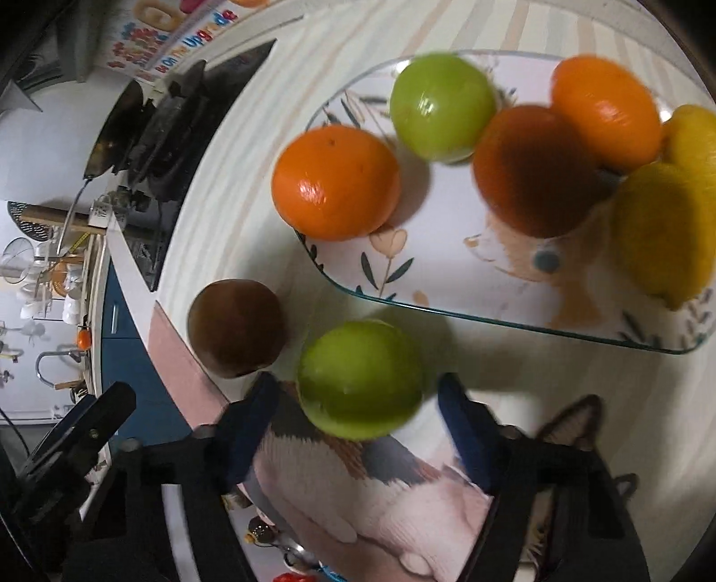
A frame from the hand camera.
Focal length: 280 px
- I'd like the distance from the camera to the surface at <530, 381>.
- It's about 11.3 cm away.
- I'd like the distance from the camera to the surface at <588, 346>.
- It's about 9.8 cm away.
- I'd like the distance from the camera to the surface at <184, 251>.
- It's about 26.9 cm away.
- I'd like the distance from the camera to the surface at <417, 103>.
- It's about 9.3 cm away.
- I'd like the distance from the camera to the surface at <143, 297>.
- It's about 33.5 cm away.
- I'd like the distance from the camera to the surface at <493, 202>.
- It's about 9.2 cm away.
